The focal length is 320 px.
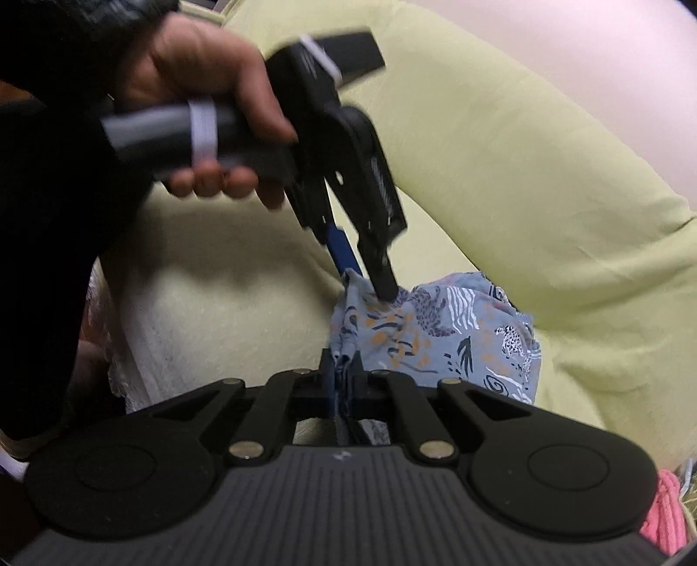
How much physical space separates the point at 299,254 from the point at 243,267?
0.07 metres

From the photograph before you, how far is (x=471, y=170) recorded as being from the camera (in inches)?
24.46

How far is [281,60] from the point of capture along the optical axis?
158 mm

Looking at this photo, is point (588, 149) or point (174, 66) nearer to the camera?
point (174, 66)

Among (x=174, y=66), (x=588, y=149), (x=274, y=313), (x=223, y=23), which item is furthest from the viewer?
(x=223, y=23)

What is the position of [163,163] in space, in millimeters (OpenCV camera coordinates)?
(-101, -67, 159)

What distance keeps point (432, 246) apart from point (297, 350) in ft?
1.27

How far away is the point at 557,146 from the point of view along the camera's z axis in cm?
50.5

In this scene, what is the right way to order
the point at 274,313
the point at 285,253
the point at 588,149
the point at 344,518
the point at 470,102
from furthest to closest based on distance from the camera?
the point at 470,102
the point at 588,149
the point at 285,253
the point at 274,313
the point at 344,518

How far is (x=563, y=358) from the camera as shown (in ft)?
1.75

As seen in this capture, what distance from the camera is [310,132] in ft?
0.61

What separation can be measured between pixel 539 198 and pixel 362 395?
0.63 meters

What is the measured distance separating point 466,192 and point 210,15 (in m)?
1.44

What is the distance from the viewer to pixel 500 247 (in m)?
0.61

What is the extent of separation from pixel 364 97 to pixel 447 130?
0.25m

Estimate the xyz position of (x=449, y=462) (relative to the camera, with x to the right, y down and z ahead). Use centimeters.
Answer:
(2.1, 3.5, 5.3)

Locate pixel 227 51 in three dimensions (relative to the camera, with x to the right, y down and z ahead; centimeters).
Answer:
(-6.5, -13.2, 14.6)

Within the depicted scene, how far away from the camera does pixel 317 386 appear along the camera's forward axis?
0.316ft

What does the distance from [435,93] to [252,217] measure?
1.939ft

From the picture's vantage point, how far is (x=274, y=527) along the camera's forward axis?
3.8cm

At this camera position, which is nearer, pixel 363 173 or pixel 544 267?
pixel 363 173

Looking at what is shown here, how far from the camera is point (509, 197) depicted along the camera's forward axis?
582 mm

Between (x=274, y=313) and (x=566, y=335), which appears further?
(x=566, y=335)
